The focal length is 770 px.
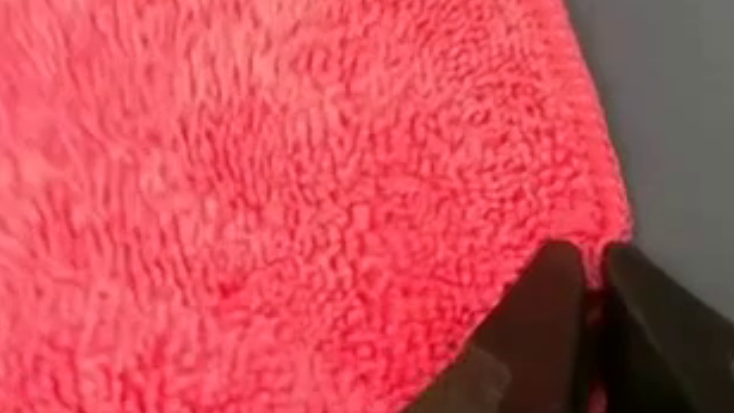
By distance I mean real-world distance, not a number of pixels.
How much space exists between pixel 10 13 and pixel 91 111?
2.8 cm

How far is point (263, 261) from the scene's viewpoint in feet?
0.41

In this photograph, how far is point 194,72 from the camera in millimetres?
139

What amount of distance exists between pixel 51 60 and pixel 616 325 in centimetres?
11.0

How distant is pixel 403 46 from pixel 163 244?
50 millimetres

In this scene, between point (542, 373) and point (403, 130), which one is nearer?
point (542, 373)

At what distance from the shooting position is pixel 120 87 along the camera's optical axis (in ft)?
0.47

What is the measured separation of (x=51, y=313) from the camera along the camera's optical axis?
13.3 centimetres

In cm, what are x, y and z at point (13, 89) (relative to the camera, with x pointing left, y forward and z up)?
(6.0, 14.8, 2.1)

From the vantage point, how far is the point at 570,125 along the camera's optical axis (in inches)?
4.62

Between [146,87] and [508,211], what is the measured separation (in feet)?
0.22

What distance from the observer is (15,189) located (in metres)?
0.14

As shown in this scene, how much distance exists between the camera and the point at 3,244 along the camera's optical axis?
0.14m

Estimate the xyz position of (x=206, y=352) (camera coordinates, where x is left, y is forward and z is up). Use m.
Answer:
(0.023, 0.124, -0.021)

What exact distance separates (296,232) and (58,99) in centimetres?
5.1

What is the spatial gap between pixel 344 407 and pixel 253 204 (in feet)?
0.12

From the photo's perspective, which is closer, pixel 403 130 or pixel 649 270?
pixel 649 270

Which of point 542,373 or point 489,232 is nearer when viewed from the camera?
point 542,373

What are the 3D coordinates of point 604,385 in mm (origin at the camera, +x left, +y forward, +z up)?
(-29, 93, -22)

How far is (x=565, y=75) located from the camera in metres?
0.12

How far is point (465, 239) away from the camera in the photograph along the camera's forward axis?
11.8 cm
